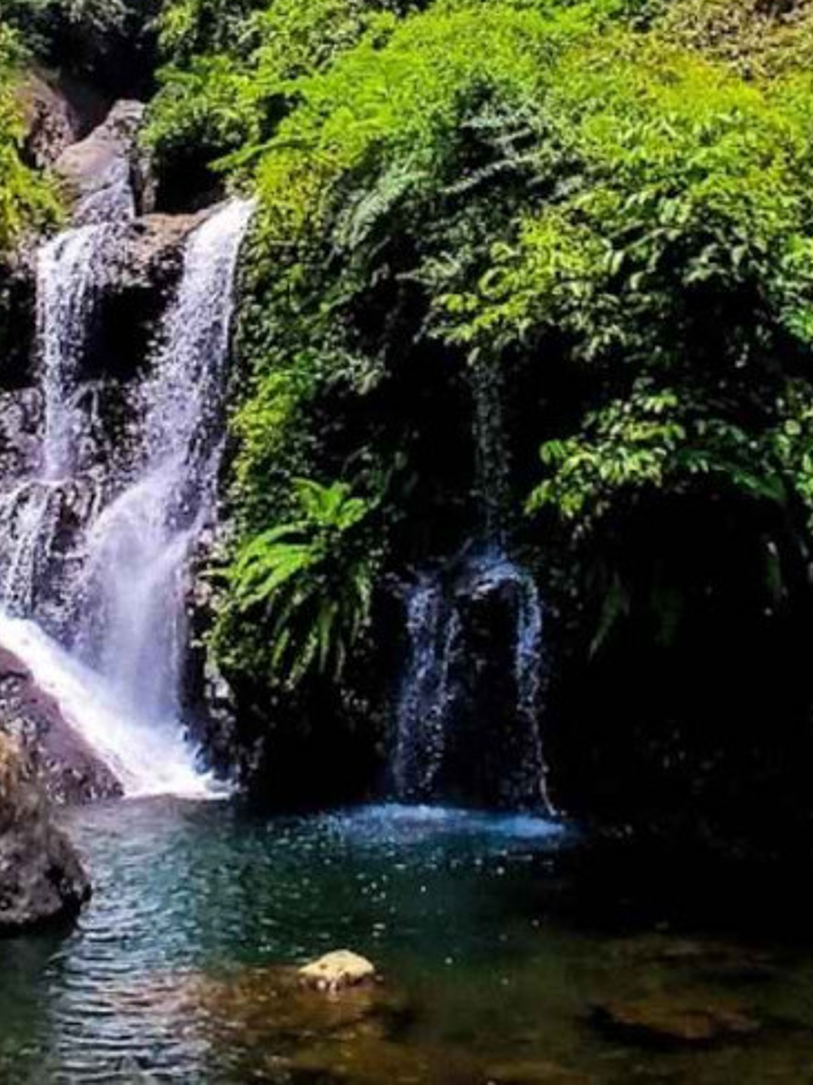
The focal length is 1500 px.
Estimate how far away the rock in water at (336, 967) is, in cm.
757.0
